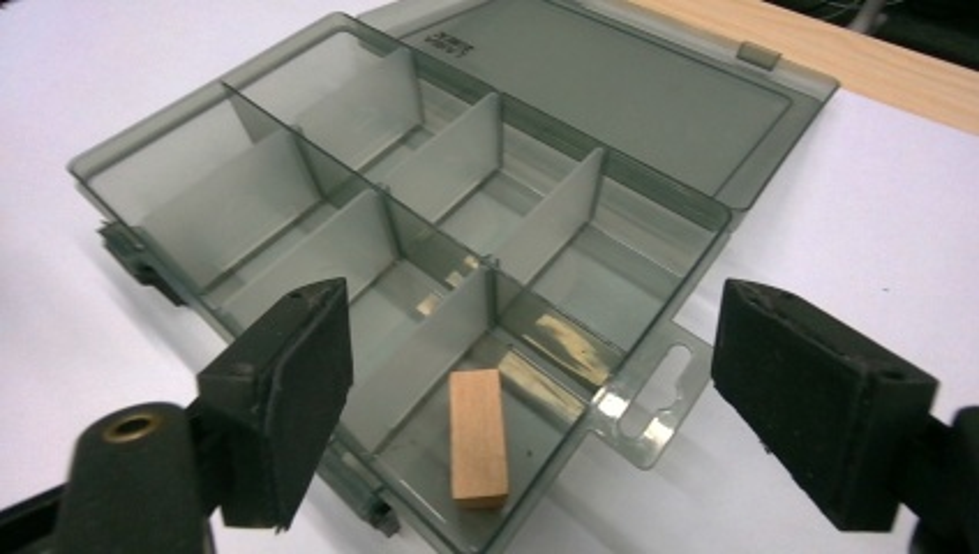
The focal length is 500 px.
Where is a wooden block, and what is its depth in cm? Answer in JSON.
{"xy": [481, 481], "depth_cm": 13.1}
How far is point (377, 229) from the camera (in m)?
0.179
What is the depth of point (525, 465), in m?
0.157
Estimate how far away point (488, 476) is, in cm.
13.2
